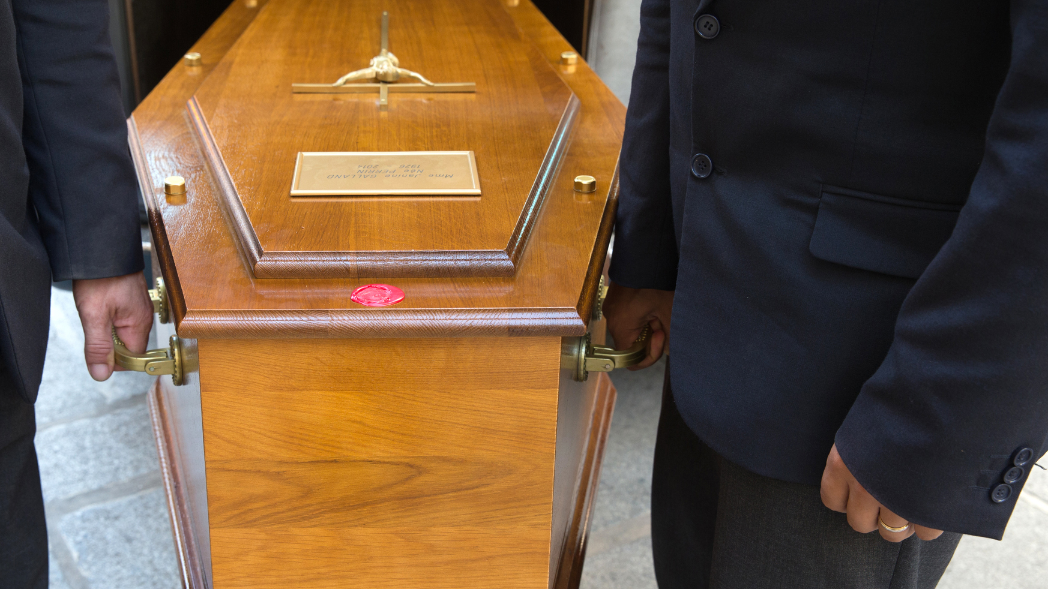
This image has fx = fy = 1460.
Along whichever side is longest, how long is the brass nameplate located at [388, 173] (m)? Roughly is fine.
About 0.21 m.

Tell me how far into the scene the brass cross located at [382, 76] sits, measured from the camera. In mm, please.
The brass cross located at [382, 76] sits about 2040 mm away.

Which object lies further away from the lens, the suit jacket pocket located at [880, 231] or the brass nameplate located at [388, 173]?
The brass nameplate.

